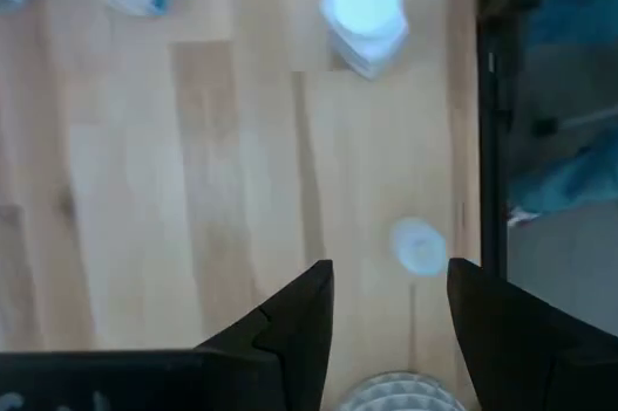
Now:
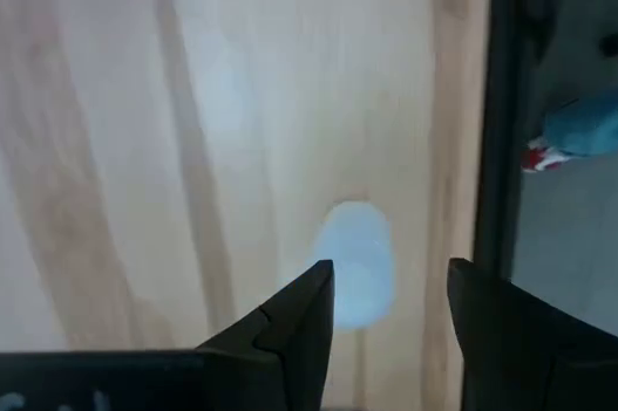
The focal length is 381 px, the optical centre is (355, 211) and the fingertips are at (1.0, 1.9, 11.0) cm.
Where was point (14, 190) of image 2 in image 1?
[188, 220]
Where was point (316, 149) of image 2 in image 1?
[385, 186]
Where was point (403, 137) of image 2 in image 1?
[435, 178]
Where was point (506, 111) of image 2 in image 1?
[492, 165]
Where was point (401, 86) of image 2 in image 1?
[433, 148]
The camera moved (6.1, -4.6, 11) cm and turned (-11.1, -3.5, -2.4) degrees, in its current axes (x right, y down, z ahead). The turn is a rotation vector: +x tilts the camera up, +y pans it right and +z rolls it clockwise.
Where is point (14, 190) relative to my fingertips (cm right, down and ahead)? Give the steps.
In image 1: (188, 220)
Lens distortion: small
With the camera's turn undone = (188, 220) rotated by (11.1, 3.5, 2.4) degrees = (214, 140)
Parallax in x = 214 - 14 = 200 px
Pixels from centre = 214 - 355 = -141 px
Depth = (focal length · move right - pixels from centre · move ahead) / parallax = (381 · 6.1 - (-141) · 11) / 200 = (2324.1 - (-1551)) / 200 = 3875.1 / 200 = 19.4 cm
Right of the camera ≈ -17.6 cm
Down from the camera ≈ -1.1 cm
Offset = (right, down, depth) - fingertips = (-17.6, -1.1, 19.4) - (1.0, 1.9, 11.0) = (-18.6, -3.0, 8.4) cm
Is that point where the fingertips would close? no
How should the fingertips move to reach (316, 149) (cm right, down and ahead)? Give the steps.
In image 1: (385, 186)
Lens distortion: small
With the camera's turn undone = (385, 186) rotated by (11.1, 3.5, 2.4) degrees = (413, 111)
Parallax in x = 413 - 316 = 97 px
Pixels from centre = 413 - 355 = 58 px
Depth = (focal length · move right - pixels from centre · move ahead) / parallax = (381 · 6.1 - 58 · 11) / 97 = (2324.1 - 638) / 97 = 1686.1 / 97 = 17.4 cm
Right of the camera = (x - centre x) · depth / focal length = (316 - 355) · 17.4 / 381 = -1.8 cm
Down from the camera = (y - centre y) · depth / focal length = (149 - 211) · 17.4 / 381 = -2.8 cm
Offset = (right, down, depth) - fingertips = (-1.8, -2.8, 17.4) - (1.0, 1.9, 11.0) = (-2.8, -4.7, 6.4) cm
Is that point where the fingertips would close? no
